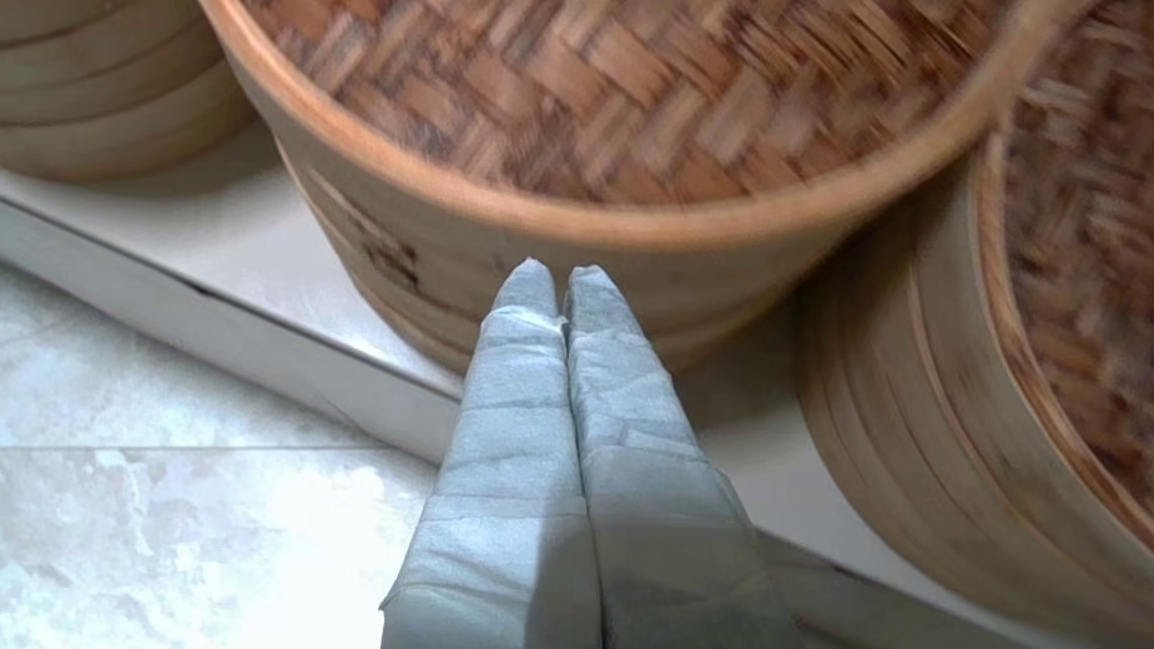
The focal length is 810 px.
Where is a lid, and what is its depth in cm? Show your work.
Pixel: (633, 35)
Edge pixels: (271, 36), (991, 36)
Size in pixels = 991 - 271 = 720 px
Physical size ~ 20.5 cm
Depth = focal length * physical size / size in pixels = 810 * 20.5 / 720 = 23.1 cm
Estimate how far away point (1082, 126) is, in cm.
28.4
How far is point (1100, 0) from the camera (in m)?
0.29
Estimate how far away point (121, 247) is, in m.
0.46
